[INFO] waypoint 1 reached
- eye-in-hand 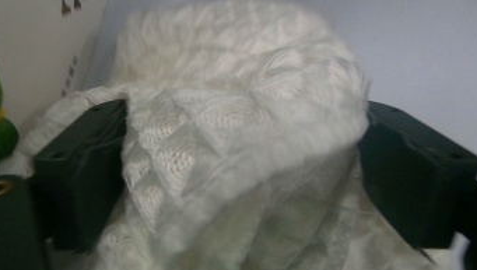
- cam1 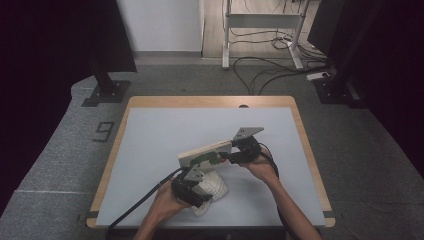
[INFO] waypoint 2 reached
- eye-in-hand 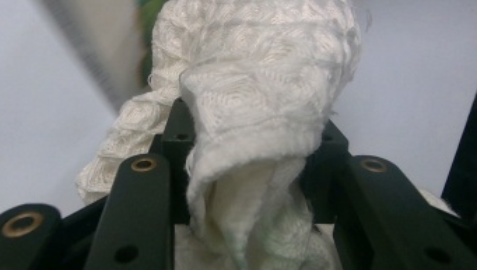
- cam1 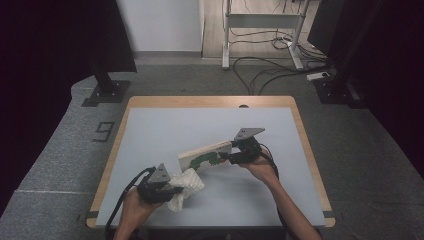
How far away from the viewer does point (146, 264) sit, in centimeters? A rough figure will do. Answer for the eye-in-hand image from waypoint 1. 7
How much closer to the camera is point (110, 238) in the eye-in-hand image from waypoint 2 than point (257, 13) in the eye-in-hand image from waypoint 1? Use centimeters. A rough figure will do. 5
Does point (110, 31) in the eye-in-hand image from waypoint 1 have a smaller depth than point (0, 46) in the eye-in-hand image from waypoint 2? Yes.
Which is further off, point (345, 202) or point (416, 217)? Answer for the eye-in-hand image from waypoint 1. point (345, 202)
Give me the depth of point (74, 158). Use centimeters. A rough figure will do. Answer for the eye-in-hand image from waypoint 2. 18
